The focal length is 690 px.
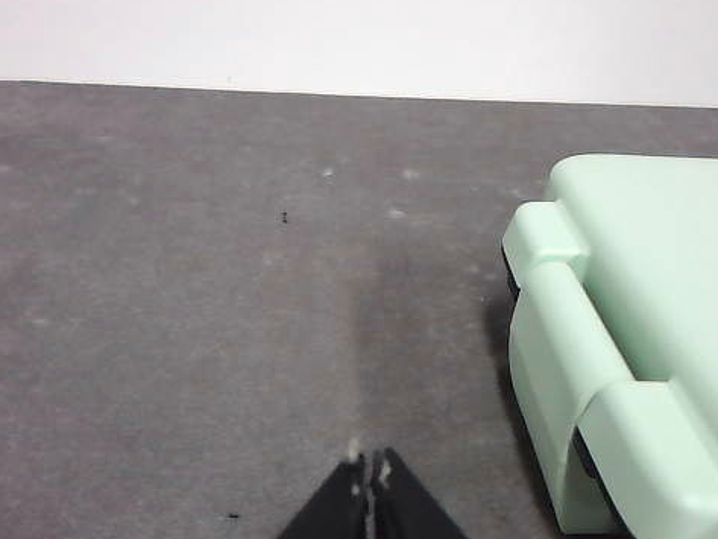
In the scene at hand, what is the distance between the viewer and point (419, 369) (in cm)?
32.9

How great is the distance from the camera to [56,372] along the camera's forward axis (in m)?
0.317

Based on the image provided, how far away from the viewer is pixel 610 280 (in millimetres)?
252

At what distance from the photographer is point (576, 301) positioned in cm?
24.9

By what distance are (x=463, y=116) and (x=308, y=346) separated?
39.0 cm

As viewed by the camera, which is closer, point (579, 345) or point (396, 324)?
point (579, 345)

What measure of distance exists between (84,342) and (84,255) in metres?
0.086

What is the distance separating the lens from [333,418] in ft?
0.981

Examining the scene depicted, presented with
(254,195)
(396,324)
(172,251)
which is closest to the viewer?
(396,324)

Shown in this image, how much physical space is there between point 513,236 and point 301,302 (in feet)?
0.417

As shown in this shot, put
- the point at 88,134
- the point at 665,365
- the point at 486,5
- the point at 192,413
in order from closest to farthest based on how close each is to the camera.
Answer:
the point at 665,365 → the point at 192,413 → the point at 88,134 → the point at 486,5

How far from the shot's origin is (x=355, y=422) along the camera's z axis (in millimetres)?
297

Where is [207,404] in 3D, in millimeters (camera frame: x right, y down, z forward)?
(-67, 60, 302)

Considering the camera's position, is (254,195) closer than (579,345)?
No

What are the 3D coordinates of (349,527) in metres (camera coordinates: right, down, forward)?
(-0.001, 0.035, 0.091)

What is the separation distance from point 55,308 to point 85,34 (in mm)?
388

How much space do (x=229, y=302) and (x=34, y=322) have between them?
0.316ft

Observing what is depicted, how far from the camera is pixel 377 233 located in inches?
17.63

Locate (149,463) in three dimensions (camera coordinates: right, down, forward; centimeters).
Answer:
(-8.3, 7.7, 27.2)

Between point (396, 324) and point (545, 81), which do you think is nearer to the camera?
point (396, 324)

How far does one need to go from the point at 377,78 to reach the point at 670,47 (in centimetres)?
28.8

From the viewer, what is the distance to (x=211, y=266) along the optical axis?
0.401 metres

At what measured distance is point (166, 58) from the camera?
0.668 metres
